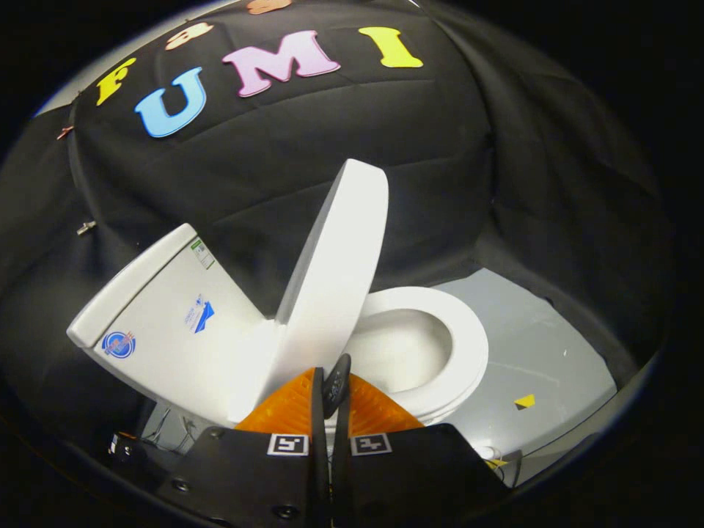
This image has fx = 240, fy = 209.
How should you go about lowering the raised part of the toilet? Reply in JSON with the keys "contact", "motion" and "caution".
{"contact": "the upper free edge of the lid, away from the hinge", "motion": "guide it in an arc about its hinge, down towards the bowl", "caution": "move slowly and keep contact so it doesn't slam"}
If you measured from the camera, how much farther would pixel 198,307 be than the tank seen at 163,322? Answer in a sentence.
The range offset of pixel 198,307 beyond the tank seen at 163,322 is 89 mm.
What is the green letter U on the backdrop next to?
The U is blue; it's beside a pink M.
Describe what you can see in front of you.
A white toilet stands on a grey platform in front of a black cloth backdrop, with colourful letters fixed to the cloth above it. My gripper, with orange parts and black-and-white markers on its fingers, reaches in from the bottom of the view.
